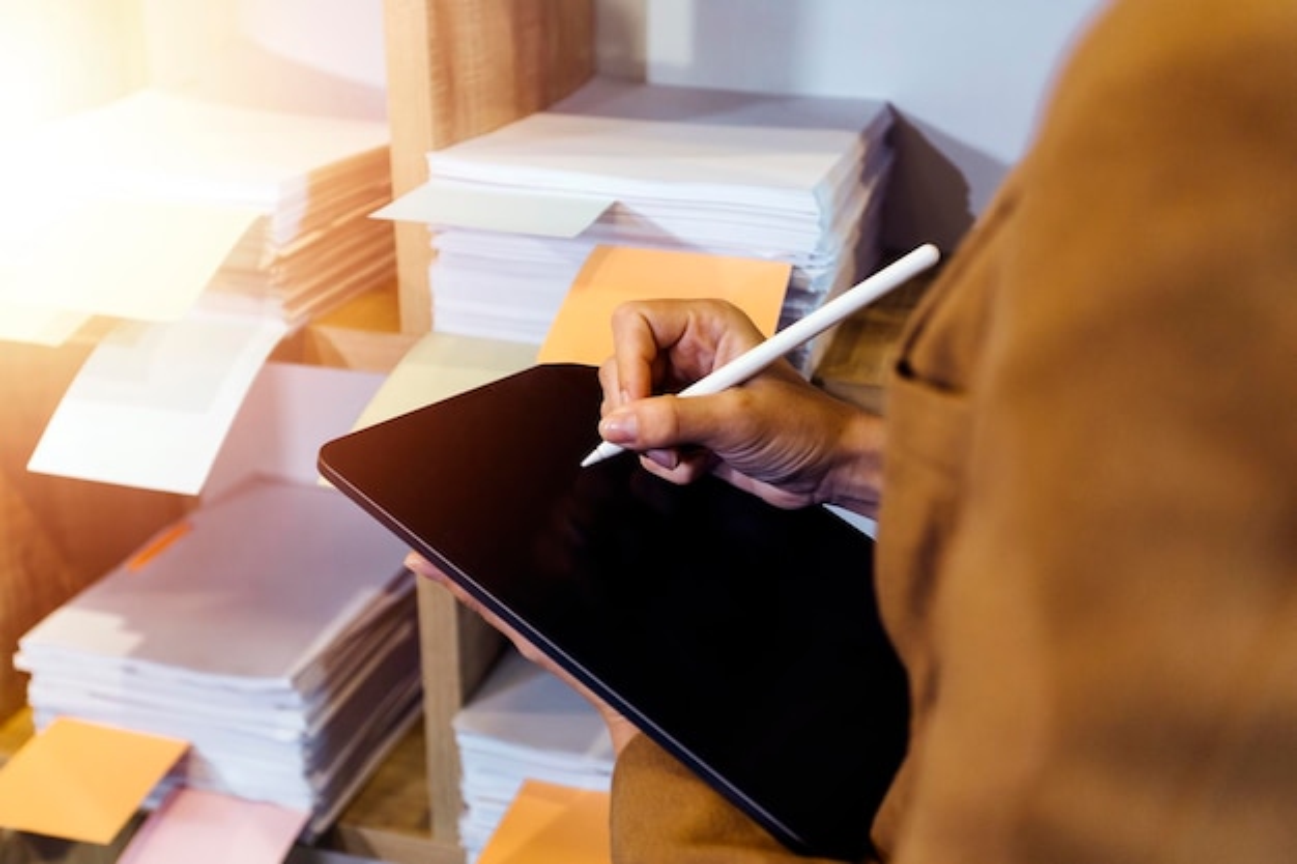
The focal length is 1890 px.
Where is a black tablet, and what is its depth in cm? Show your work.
Pixel: (655, 593)
Opposite edges: (402, 415), (896, 767)
Span in pixels = sqrt((896 - 402)**2 + (767 - 415)**2) = 607 px
Real span ~ 23.5 cm
Distance from the camera = focal length * real span / span in pixels = 1890 * 23.5 / 607 = 73.2 cm
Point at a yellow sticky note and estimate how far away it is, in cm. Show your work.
Pixel: (655, 284)
Opposite edges: (556, 315), (790, 268)
Span in pixels = sqrt((790 - 556)**2 + (315 - 268)**2) = 239 px
Real span ~ 10.7 cm
Distance from the camera = focal length * real span / span in pixels = 1890 * 10.7 / 239 = 84.6 cm
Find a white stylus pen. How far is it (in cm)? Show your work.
Pixel: (800, 330)
Opposite edges: (581, 463), (937, 251)
Span in pixels = sqrt((937 - 581)**2 + (463 - 251)**2) = 414 px
Real span ~ 15.9 cm
Distance from the camera = focal length * real span / span in pixels = 1890 * 15.9 / 414 = 72.6 cm
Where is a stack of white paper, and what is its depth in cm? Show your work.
Pixel: (649, 195)
Opposite edges: (380, 212), (889, 162)
Span in pixels = sqrt((889 - 380)**2 + (212 - 162)**2) = 511 px
Real span ~ 23.4 cm
Distance from the camera = focal length * real span / span in pixels = 1890 * 23.4 / 511 = 86.5 cm
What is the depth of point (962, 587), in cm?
49.5
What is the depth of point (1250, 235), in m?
0.469
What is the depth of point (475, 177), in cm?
85.7
